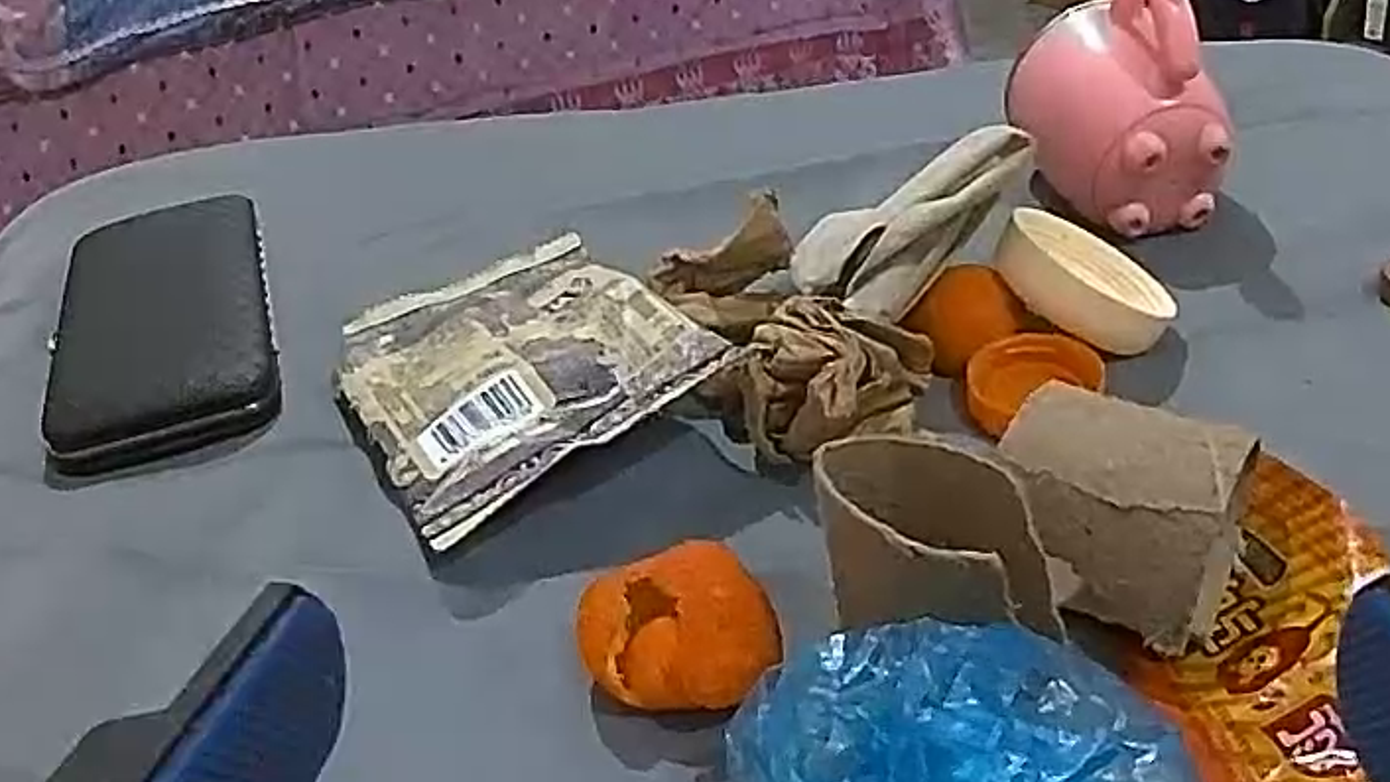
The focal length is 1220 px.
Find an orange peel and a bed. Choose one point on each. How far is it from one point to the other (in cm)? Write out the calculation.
Orange peel: pixel (676, 623), depth ≈ 24.4 cm
Bed: pixel (44, 24), depth ≈ 95.1 cm
Difference across the image ≈ 76.0 cm
Depth difference = 95.1 - 24.4 = 70.7 cm
Distance = √(difference across the image² + depth difference²) = √(76.0² + 70.7²) = 103.8 cm
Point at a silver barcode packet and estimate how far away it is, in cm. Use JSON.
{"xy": [508, 383], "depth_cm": 31.6}
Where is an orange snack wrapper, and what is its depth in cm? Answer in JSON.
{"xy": [1268, 674], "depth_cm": 23.4}
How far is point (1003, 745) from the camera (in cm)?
17.9
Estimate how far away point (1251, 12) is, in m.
2.355
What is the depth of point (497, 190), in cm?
47.7
